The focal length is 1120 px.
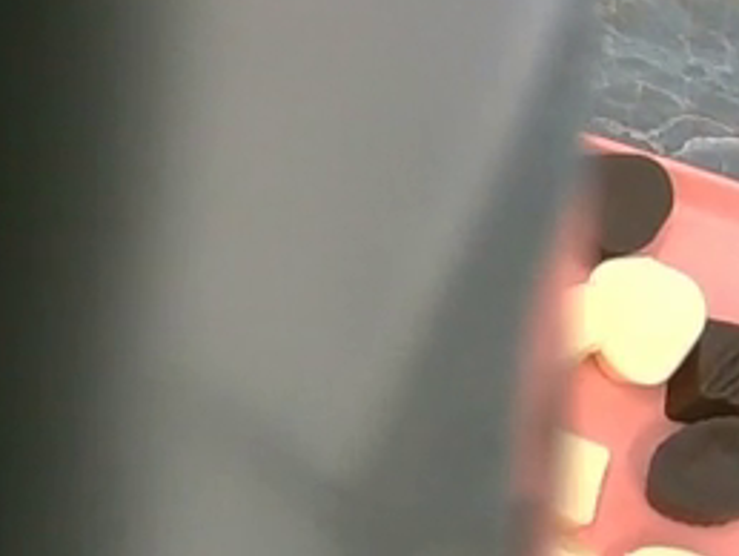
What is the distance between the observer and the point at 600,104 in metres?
0.35

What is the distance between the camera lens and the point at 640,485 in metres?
0.29

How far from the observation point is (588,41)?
14.27 inches

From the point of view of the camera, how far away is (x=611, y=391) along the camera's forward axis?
0.998 feet

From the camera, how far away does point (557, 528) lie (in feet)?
0.91

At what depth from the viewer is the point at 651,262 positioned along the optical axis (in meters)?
0.31

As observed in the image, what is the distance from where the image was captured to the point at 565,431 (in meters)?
0.29

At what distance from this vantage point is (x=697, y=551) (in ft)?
0.95
